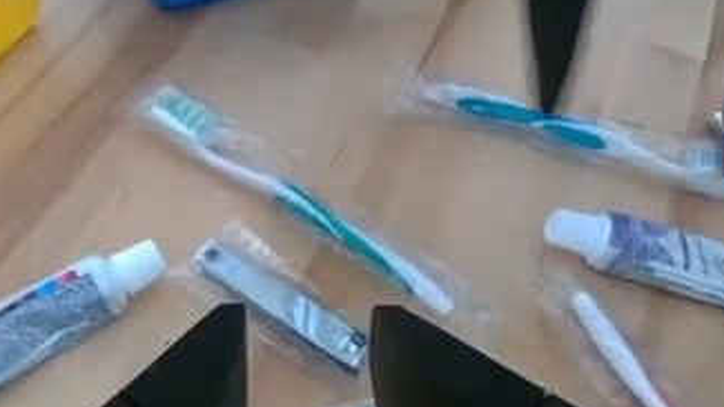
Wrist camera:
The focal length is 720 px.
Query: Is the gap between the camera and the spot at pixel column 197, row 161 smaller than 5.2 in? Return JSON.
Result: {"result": false}
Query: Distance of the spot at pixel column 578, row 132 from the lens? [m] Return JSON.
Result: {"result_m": 0.370}
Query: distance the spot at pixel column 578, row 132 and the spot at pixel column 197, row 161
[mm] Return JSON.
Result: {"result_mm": 184}
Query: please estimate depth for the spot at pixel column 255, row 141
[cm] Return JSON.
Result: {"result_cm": 33.7}
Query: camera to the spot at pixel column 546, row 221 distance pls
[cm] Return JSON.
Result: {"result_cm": 33.4}
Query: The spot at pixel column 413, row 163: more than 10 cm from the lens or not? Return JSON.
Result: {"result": true}
